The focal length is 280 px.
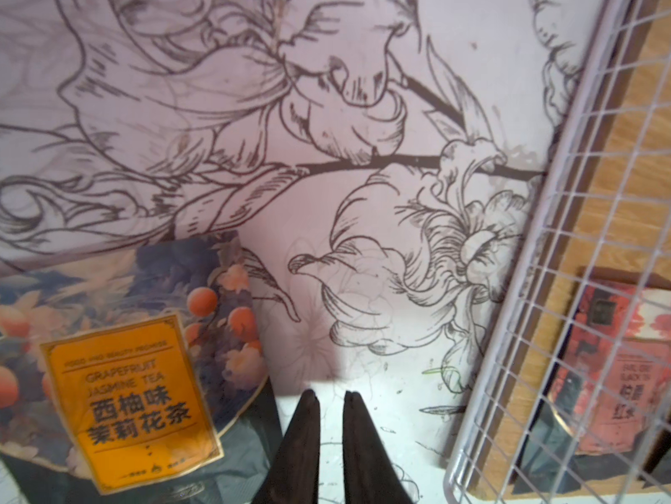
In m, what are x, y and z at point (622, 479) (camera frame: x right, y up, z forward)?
(0.139, -0.103, 0.139)

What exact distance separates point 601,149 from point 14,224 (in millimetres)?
170

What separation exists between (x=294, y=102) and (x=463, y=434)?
5.16 inches

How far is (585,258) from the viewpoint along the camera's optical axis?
0.329 ft

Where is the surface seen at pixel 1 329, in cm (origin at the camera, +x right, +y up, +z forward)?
(-8.7, -1.9, 7.3)

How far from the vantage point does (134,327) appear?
0.255 ft

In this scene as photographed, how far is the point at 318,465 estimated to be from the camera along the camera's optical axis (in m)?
0.081

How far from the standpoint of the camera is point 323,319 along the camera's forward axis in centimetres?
9.6

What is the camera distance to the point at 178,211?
77 millimetres

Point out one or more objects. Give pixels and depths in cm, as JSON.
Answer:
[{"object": "orange-labelled tea bag", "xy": [126, 383], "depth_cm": 8.0}, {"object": "pink-labelled tea bag", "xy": [637, 371], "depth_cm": 11.6}]

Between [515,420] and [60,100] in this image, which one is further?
[515,420]

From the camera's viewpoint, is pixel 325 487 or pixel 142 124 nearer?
pixel 142 124

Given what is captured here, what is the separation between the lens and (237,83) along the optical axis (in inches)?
2.88

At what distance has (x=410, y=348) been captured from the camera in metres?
0.107

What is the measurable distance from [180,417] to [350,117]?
0.098 m

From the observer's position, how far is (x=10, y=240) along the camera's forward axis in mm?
69

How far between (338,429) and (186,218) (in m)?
0.089

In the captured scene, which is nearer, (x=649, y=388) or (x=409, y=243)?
(x=409, y=243)
